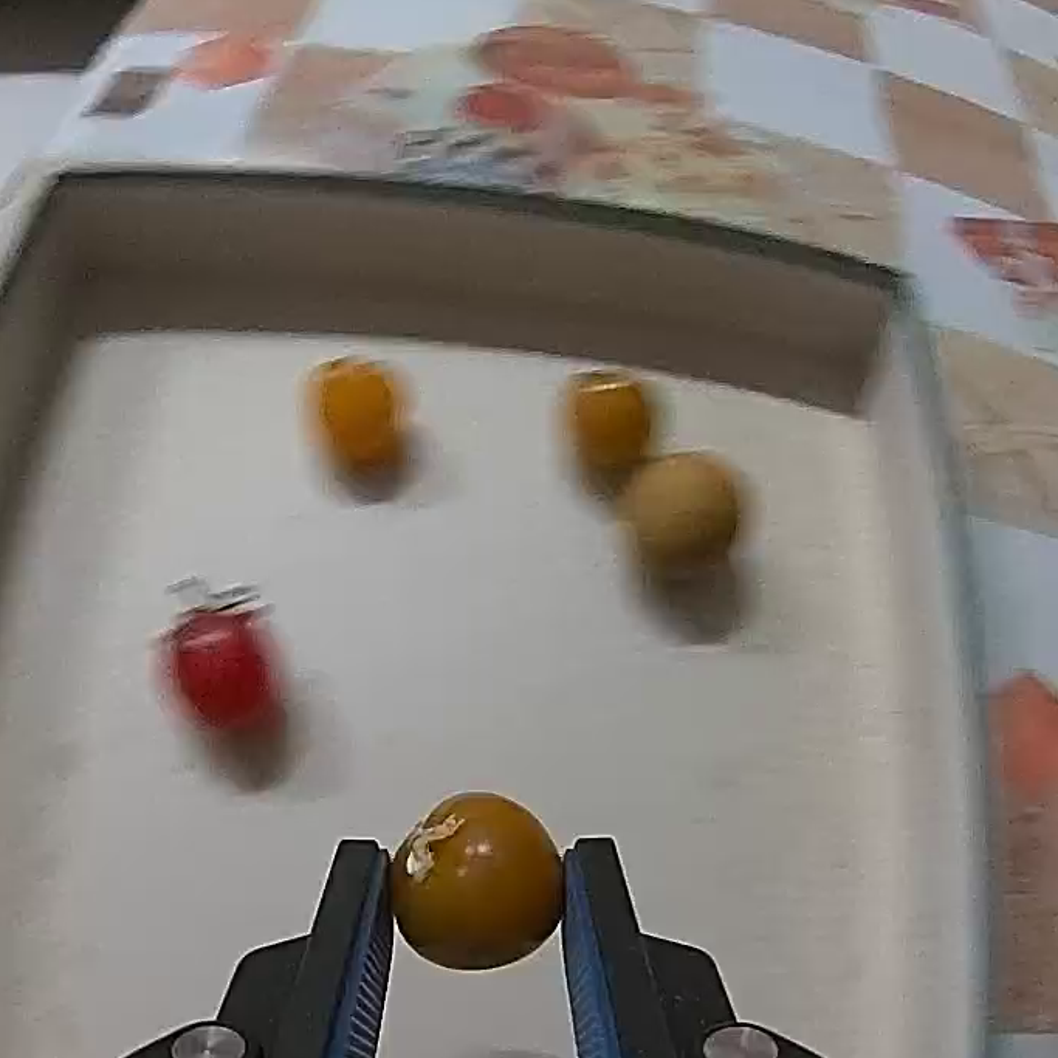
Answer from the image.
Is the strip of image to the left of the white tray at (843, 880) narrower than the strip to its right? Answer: No.
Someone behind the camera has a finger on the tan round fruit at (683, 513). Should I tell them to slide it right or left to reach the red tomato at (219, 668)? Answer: Left.
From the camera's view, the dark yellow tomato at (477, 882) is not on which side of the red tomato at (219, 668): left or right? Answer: Left.
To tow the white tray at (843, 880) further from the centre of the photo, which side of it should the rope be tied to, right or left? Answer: Right.
